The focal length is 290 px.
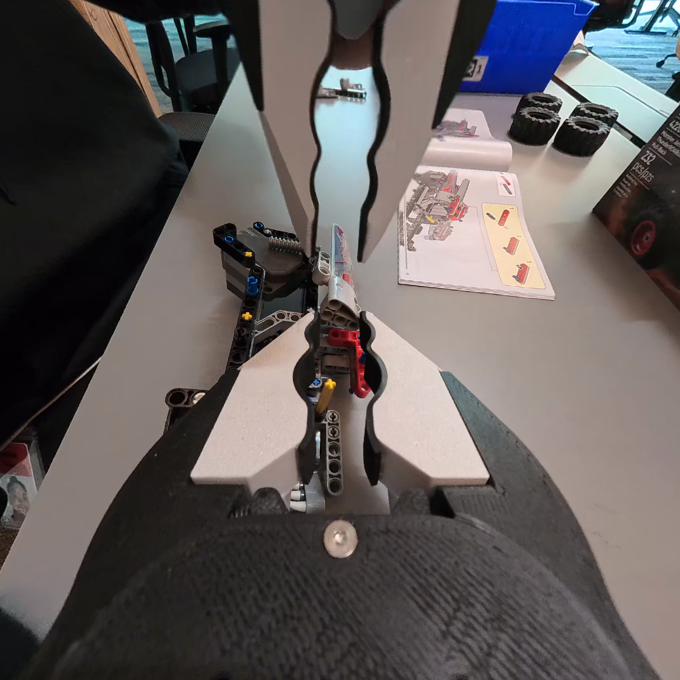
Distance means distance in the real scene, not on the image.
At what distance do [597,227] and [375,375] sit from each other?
334mm

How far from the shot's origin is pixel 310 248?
15.0 centimetres

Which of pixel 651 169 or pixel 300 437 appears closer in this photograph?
pixel 300 437

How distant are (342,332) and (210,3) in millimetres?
313

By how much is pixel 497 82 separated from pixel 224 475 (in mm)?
678

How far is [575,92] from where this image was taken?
503mm

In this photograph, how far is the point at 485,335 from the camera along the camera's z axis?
211mm

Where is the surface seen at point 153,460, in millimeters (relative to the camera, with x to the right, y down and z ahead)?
(-43, 28, 66)

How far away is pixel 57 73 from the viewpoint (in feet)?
0.668

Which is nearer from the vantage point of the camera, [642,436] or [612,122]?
[642,436]

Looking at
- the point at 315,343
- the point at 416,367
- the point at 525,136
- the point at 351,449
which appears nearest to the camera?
the point at 416,367

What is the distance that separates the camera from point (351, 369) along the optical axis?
0.528 ft

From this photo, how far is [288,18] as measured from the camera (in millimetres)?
99

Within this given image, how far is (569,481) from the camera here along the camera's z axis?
15.8cm

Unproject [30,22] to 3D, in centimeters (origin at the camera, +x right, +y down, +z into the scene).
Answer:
(-20.5, -21.1, 18.9)

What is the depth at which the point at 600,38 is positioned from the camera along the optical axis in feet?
10.805

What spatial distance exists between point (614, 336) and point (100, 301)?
41.3cm

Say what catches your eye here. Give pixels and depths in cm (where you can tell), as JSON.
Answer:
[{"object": "open instruction booklet", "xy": [471, 235], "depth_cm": 27.3}, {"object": "grey table", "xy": [460, 368]}, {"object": "yellow axle", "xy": [326, 395], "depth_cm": 13.5}, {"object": "grey holed beam", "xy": [334, 452], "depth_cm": 13.5}, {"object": "lego model", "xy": [279, 279], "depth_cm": 17.4}, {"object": "dark box", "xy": [647, 206], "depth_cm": 24.9}]
